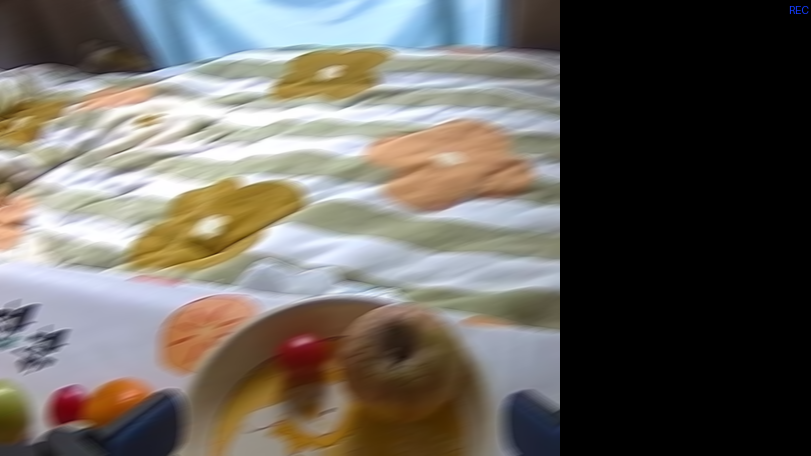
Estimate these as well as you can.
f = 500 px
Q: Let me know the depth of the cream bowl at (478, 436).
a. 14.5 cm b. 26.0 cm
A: b
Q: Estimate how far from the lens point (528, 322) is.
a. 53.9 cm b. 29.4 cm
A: a
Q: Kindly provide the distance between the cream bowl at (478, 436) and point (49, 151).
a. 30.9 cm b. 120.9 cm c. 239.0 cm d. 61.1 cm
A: b
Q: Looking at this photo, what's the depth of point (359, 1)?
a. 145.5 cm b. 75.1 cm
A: a
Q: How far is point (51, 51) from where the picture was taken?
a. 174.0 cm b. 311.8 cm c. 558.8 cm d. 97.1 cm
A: a
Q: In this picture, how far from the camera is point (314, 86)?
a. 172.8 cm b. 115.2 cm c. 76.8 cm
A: b
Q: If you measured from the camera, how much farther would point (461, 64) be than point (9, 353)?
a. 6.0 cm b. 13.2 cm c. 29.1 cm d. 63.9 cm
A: d
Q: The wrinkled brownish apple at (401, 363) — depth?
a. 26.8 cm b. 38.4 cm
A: a
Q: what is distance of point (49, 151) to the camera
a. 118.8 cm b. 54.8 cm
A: a
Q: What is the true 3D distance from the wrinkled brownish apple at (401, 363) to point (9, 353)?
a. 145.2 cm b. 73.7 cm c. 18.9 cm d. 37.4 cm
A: d
